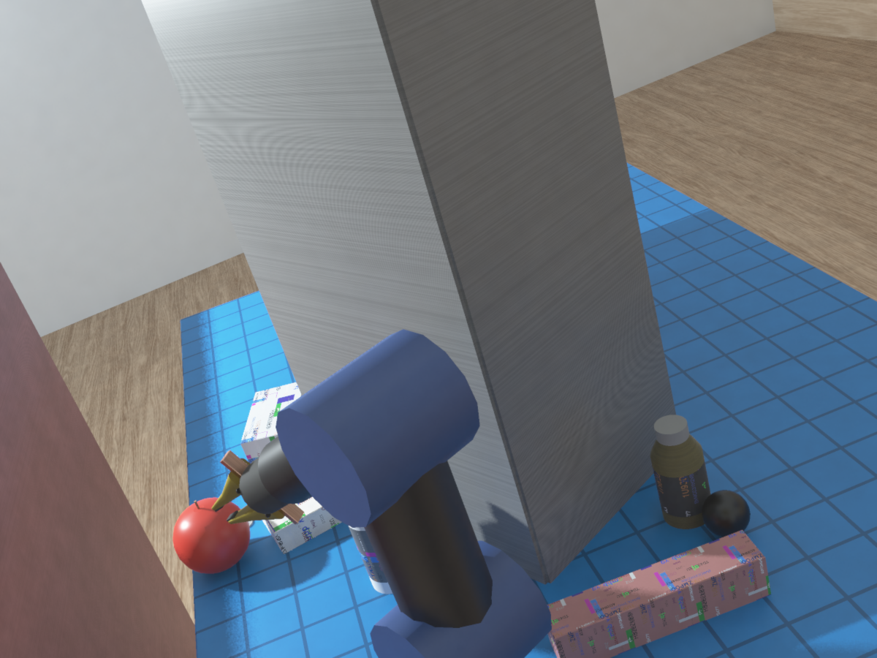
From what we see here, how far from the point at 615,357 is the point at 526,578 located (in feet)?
1.071

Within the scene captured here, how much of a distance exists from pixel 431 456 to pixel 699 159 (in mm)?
3513

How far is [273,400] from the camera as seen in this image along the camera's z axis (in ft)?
3.907

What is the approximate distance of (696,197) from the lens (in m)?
3.536

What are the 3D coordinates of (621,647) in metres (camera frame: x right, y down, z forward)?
(0.152, 0.264, 0.807)

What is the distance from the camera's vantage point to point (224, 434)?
1.317 m

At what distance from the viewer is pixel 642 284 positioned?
93.4 centimetres

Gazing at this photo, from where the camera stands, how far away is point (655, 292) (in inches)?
52.36

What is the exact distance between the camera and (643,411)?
96.9 cm

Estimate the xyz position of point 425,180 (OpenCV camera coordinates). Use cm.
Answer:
(-0.9, -11.0, 72.1)

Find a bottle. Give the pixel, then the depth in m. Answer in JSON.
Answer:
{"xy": [679, 473], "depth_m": 0.885}

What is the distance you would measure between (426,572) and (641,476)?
0.441m

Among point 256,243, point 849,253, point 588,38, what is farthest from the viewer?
point 849,253

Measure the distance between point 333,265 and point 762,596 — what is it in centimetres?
46.6

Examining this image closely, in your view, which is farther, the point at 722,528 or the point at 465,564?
the point at 722,528

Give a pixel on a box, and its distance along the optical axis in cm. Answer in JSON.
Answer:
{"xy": [659, 599], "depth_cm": 79.4}

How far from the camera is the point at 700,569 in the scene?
0.808m

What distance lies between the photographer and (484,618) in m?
0.626

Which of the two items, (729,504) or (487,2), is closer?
(487,2)
